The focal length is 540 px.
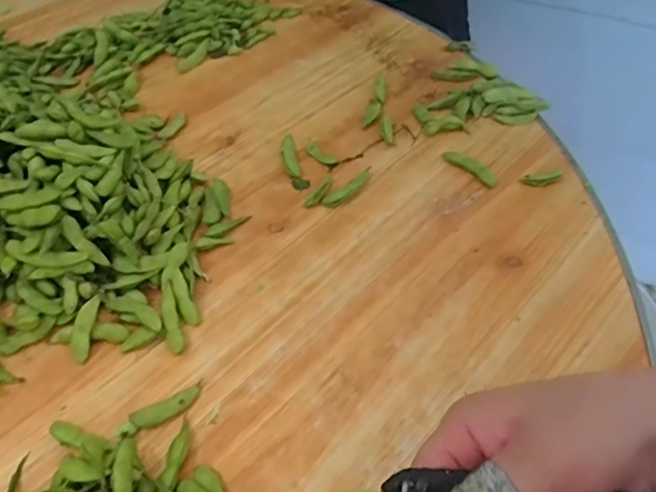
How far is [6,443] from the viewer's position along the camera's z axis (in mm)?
318

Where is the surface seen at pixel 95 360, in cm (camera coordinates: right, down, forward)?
(-15.1, 7.5, 35.4)

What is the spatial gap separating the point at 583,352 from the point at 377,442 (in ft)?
0.473

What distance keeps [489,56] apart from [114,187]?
3.783 feet

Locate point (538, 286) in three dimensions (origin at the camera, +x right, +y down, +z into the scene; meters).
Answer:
(0.145, 0.028, 0.377)

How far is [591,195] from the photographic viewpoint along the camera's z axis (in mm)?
436

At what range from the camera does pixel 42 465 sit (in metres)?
0.307

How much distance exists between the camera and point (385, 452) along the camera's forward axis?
11.95 inches

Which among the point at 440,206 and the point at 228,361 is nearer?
the point at 228,361

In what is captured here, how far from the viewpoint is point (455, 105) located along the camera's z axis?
52.6cm

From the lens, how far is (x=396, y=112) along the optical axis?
53.1 centimetres

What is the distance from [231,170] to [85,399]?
0.226 metres

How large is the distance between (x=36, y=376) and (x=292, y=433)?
0.170m

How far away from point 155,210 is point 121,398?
136 mm

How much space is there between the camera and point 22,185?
14.68 inches

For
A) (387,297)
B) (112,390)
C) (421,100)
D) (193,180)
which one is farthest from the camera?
(421,100)

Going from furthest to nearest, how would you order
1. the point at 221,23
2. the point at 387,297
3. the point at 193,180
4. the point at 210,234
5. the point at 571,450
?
the point at 221,23, the point at 193,180, the point at 210,234, the point at 387,297, the point at 571,450

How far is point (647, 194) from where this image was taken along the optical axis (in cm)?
120.1

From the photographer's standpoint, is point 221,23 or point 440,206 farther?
point 221,23

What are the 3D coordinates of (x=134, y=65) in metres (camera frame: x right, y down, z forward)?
(-0.217, -0.203, 0.612)

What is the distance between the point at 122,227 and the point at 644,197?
118.9cm

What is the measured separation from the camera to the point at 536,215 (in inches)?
16.70

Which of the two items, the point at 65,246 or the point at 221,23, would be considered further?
the point at 221,23
